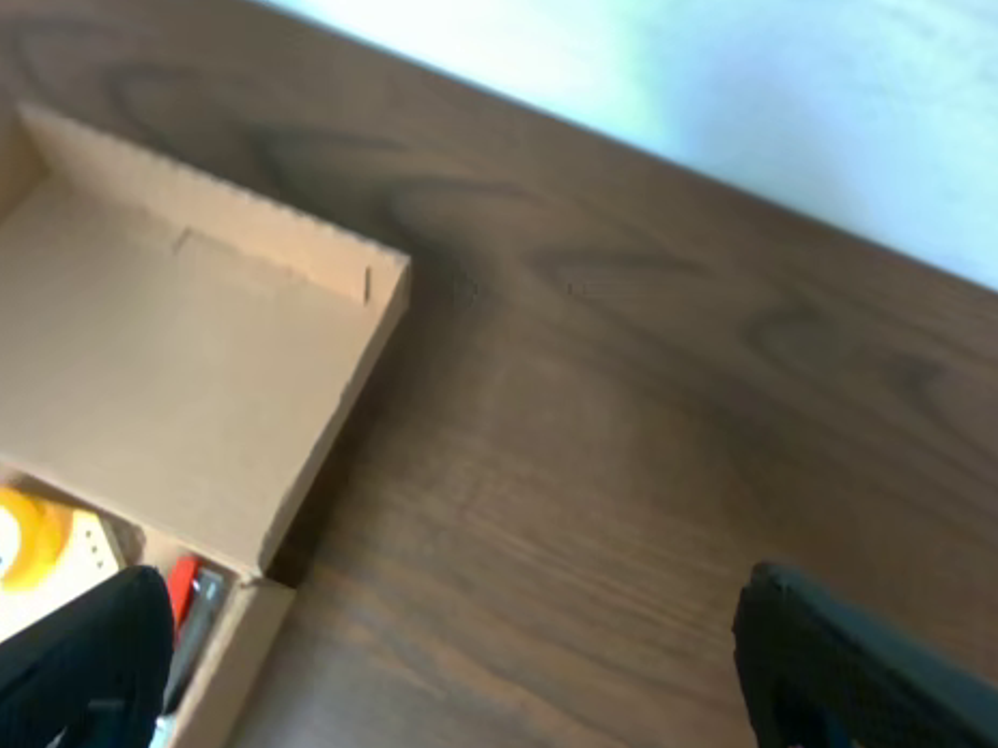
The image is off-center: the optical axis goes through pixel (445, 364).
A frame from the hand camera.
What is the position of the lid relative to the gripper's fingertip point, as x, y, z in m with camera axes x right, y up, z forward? (-0.149, 0.056, 0.215)
